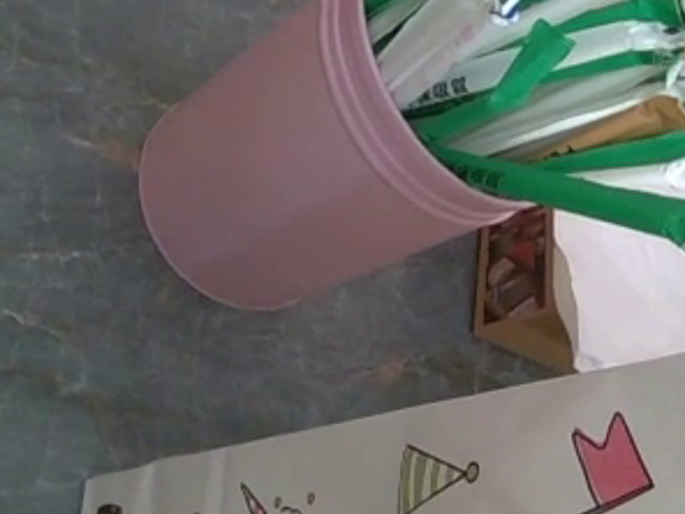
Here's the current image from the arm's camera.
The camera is 35 centimeters above the table.
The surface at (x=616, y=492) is 25 centimeters above the table.
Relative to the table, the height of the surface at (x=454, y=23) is 20 centimeters.
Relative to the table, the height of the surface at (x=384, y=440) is 18 centimeters.
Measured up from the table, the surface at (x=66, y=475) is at 0 centimeters.
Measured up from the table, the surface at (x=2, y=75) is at 0 centimeters.
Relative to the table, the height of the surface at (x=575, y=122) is 18 centimeters.
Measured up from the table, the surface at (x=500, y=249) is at 2 centimeters.
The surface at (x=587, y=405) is 24 centimeters above the table.
